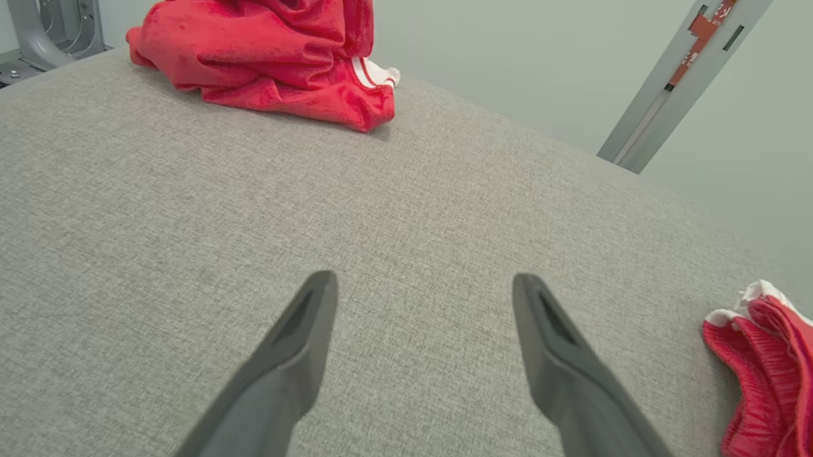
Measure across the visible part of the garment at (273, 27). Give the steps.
True size ≈ 15.7 cm
Endpoints: (155, 5), (372, 46)
Apparent size = √((372 - 155)² + (46 - 5)²) = 221 px
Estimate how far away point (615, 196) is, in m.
0.365
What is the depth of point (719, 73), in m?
0.623
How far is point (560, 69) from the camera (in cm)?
68.6
